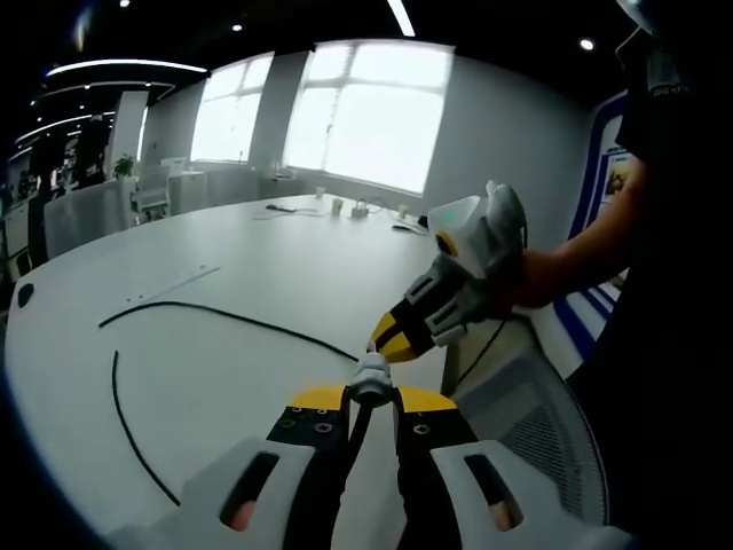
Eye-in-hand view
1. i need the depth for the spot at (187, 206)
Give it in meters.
It's 2.663m away.
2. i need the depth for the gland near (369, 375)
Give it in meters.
It's 0.113m away.
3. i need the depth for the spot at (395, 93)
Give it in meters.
It's 2.057m away.
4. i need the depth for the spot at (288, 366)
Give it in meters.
It's 0.340m away.
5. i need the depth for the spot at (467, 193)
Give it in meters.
It's 2.142m away.
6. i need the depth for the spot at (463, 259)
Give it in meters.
It's 0.193m away.
